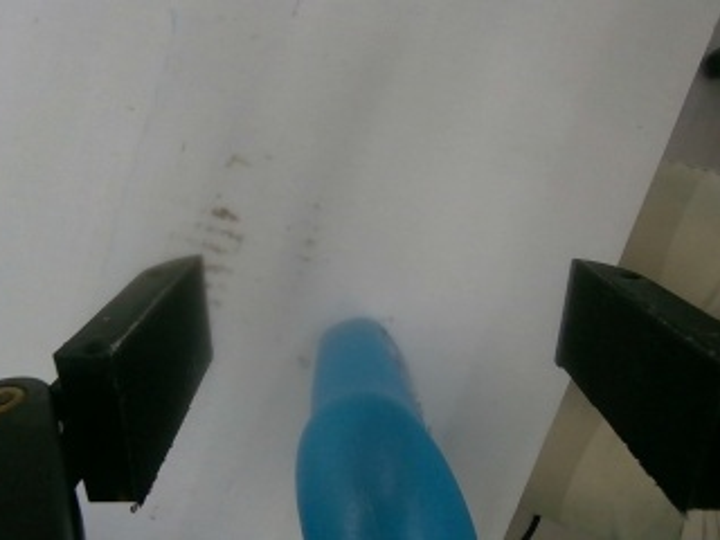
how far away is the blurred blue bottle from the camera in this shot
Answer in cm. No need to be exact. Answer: 15 centimetres
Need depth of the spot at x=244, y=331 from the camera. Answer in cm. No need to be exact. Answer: 30 centimetres
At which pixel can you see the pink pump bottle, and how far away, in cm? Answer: no pink pump bottle in view
